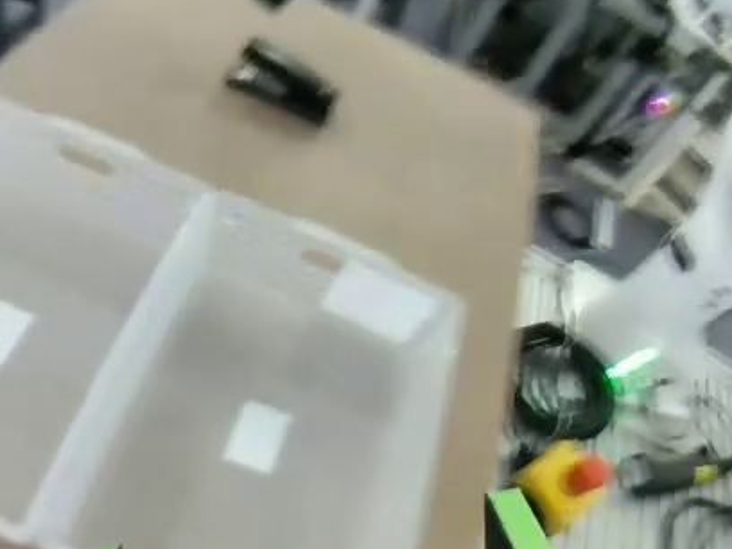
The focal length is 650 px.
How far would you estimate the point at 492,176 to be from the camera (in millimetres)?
758

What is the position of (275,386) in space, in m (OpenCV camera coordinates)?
(-0.068, 0.084, 0.483)

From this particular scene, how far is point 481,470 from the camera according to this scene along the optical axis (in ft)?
1.689

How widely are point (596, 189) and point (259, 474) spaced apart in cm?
242.5

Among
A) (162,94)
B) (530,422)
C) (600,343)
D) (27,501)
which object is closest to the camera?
(27,501)

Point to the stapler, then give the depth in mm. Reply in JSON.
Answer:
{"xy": [284, 81], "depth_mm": 659}

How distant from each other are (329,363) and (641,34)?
232.7 cm

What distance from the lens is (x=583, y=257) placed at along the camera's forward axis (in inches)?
89.34

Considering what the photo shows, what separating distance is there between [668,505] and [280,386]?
570mm

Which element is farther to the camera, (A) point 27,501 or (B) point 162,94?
(B) point 162,94

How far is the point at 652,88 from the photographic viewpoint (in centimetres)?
246.4

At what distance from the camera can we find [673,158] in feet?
8.670

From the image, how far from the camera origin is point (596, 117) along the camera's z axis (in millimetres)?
2519

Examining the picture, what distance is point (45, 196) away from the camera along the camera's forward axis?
1.631 ft

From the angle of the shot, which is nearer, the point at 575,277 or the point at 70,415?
the point at 70,415

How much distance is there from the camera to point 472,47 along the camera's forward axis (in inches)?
90.16

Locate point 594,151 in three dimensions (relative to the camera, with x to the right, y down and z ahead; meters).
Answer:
(1.017, -0.555, 2.753)

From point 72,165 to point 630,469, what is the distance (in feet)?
2.282
